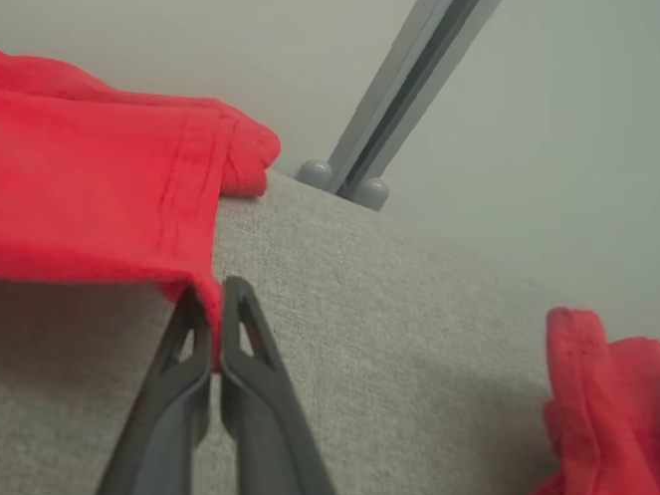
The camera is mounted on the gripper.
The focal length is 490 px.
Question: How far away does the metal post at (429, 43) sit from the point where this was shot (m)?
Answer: 0.515 meters

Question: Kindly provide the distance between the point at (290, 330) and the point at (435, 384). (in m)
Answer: 0.063 meters

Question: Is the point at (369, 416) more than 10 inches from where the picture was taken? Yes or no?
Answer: No

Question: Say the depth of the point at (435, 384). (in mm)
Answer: 212 millimeters

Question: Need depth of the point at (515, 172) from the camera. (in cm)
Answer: 60.6 centimeters

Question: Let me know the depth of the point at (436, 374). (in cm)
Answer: 21.6 centimeters

